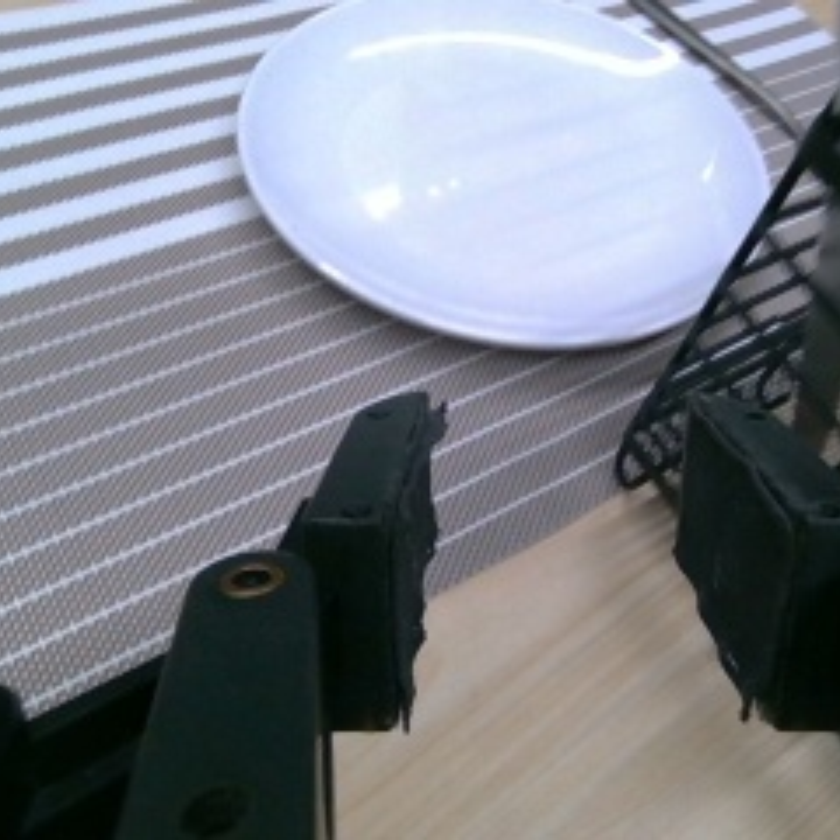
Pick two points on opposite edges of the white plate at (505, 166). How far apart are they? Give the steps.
True size: about 19.3 cm
Edge pixels: (250, 175), (764, 175)
Apparent size = 764 - 250 = 514 px
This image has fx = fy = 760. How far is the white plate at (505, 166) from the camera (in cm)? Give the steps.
Distance = focal length * true size / apparent size = 760 * 19.3 / 514 = 28.5 cm
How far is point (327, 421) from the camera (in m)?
0.232
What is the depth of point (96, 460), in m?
0.215
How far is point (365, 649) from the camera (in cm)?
7.8
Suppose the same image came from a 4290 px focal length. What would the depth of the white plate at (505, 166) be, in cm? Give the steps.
Distance = focal length * true size / apparent size = 4290 * 19.3 / 514 = 161.1 cm
